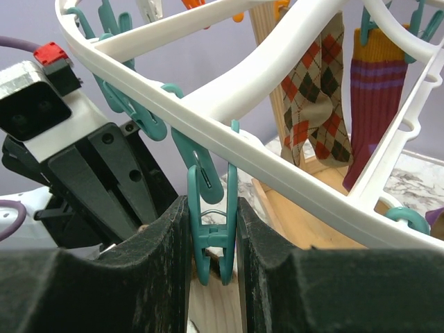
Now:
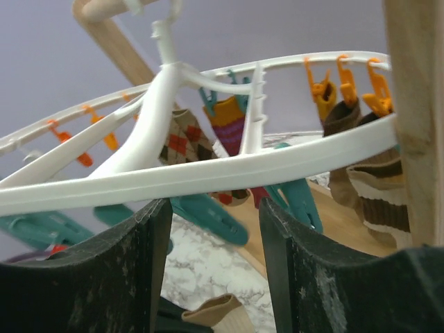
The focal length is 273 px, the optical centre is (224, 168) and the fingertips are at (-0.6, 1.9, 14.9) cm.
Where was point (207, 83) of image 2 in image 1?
[377, 10]
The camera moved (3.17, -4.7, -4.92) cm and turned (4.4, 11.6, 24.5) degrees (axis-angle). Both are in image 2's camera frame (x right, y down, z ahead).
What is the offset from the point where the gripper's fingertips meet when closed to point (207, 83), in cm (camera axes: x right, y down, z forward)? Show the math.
Match in image 1: (377, 10)
Lens distortion: small
Corrected for the turn = (377, 10) rotated by (-4.4, -11.6, -24.5) degrees = (243, 12)
Parallax in y = 12 - 83 = -71 px
Pixels from centre = 12 - 168 = -156 px
Depth = (focal length * move down - pixels from centre * move ahead) / parallax = (273 * (-4.7) - (-156) * (-4.92)) / (-71) = (-1283.1 - 767.52) / (-71) = -2050.62 / (-71) = 28.9 cm
Right of the camera = (x - centre x) * depth / focal length = (207 - 224) * 28.9 / 273 = -1.8 cm
Down from the camera = (y - centre y) * depth / focal length = (83 - 168) * 28.9 / 273 = -9.0 cm
Offset = (right, down, depth) - fingertips = (-1.8, -9.0, 28.9) - (-0.6, 1.9, 14.9) = (-1.2, -10.9, 14.0) cm
Would closing now pinch that exact spot? no
